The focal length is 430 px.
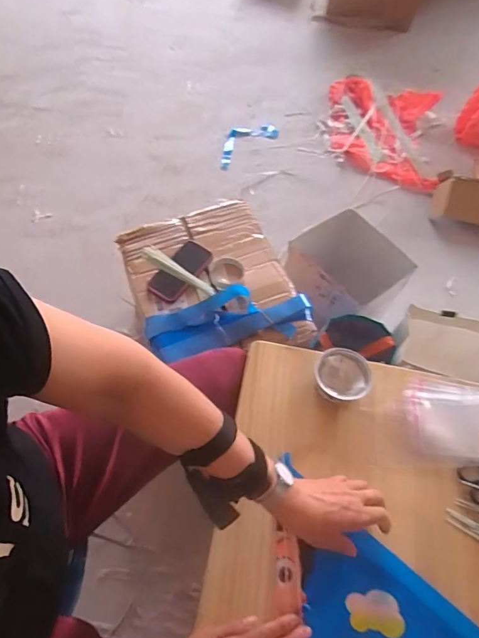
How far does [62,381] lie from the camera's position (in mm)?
369

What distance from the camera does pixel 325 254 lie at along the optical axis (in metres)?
1.187

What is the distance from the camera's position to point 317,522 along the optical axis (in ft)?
1.566

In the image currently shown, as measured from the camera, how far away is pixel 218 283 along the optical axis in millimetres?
1034

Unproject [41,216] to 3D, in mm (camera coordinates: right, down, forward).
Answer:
(-733, -364, 1578)

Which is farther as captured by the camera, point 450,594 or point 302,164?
point 302,164

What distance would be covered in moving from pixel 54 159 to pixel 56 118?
0.257 m

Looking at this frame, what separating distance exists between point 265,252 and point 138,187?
85.3 centimetres

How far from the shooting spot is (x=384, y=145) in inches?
74.77

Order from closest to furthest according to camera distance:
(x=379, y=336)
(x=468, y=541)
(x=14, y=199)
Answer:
(x=468, y=541), (x=379, y=336), (x=14, y=199)

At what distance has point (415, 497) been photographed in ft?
1.964

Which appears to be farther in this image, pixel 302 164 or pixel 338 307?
pixel 302 164

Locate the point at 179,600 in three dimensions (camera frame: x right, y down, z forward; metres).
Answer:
(-0.143, 0.672, 0.940)

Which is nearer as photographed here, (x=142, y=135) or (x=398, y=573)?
(x=398, y=573)

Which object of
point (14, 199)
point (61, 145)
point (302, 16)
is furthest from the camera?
point (302, 16)

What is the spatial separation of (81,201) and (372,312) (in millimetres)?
1130

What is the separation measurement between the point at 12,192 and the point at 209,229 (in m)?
0.933

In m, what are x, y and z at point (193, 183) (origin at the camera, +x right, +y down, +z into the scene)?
(-0.185, -0.499, 1.704)

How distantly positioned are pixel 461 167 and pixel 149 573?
178.9 centimetres

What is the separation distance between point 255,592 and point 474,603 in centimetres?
27.6

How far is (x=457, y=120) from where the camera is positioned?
193.0 centimetres

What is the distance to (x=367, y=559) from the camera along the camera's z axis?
54.4 cm

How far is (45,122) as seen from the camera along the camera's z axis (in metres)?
1.849
